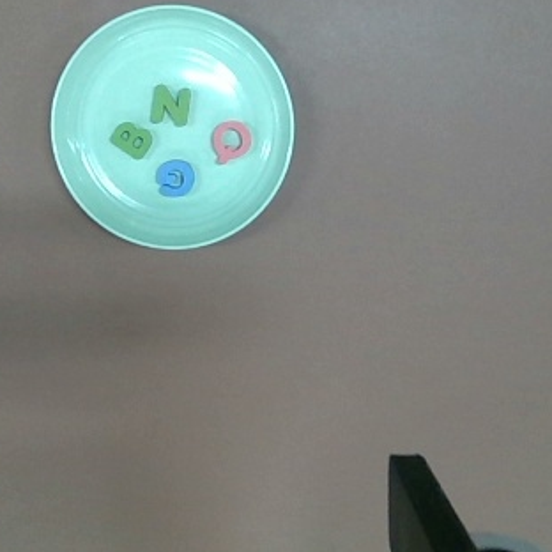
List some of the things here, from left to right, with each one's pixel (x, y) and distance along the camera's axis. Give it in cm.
1. green letter N: [163, 101], 57.5 cm
2. mint green plate: [172, 126], 57.8 cm

